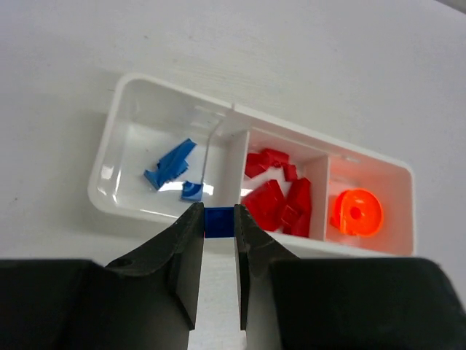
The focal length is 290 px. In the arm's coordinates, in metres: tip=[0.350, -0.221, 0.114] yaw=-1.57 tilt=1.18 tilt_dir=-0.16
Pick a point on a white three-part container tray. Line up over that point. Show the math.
White three-part container tray: at (154, 114)
Where the gripper would land: (221, 211)
Gap right in the image ≈ -0.032 m
Gap up in the image ≈ 0.091 m
Image right, in the arm's axes = (cos(yaw), sin(yaw)) = (cos(-1.57), sin(-1.57)) = (0.001, -1.000)
Image up, in the arm's axes = (-sin(yaw), cos(yaw)) = (1.000, 0.001)
Move = gap right × image right + gap up × image up = -0.032 × (0.001, -1.000) + 0.091 × (1.000, 0.001) = (0.091, 0.032) m
Goal = tip + move = (0.350, -0.221) + (0.091, 0.032) = (0.441, -0.189) m
Length of the move = √(0.091² + 0.032²) = 0.096 m
Lined up before moving (within 0.02 m)? 0.096 ≥ 0.02, so no
